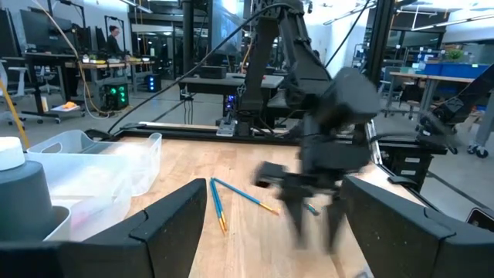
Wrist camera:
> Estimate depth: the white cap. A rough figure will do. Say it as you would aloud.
Twenty-one centimetres.
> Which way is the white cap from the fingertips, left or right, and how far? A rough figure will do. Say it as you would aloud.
Left by twenty-one centimetres.
